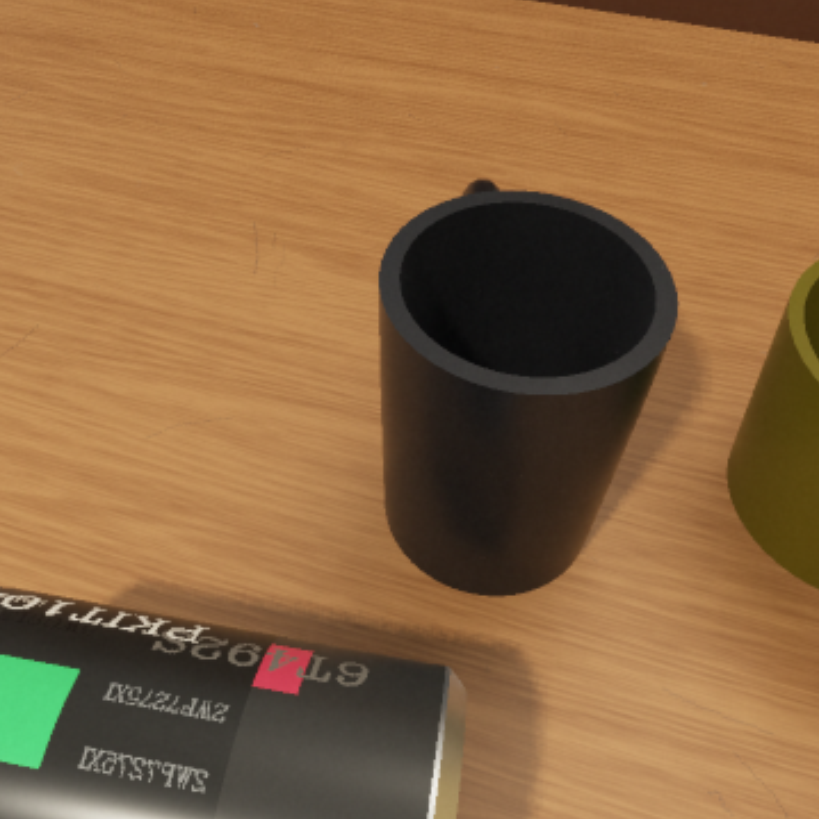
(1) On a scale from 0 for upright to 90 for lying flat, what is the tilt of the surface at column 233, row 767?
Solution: 88 degrees.
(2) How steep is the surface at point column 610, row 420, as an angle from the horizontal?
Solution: 88 degrees.
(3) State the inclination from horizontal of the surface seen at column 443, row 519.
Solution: 88 degrees.
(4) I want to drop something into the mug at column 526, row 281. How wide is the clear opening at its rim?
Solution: 0.060 metres.
